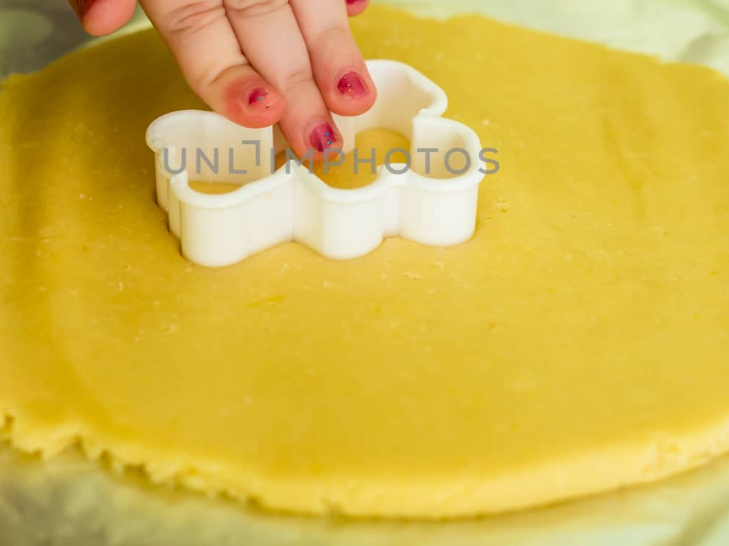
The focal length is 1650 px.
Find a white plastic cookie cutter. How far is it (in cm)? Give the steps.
Pixel: (303, 197)
Edges: (157, 194), (485, 164)
Size in pixels = √((485 − 157)² + (194 − 164)²) = 329 px
True size ≈ 6.3 cm
Depth = focal length × true size ÷ size in pixels = 1650 × 6.3 ÷ 329 = 31.6 cm
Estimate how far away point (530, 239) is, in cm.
32.0
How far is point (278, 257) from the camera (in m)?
0.315
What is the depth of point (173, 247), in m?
0.316
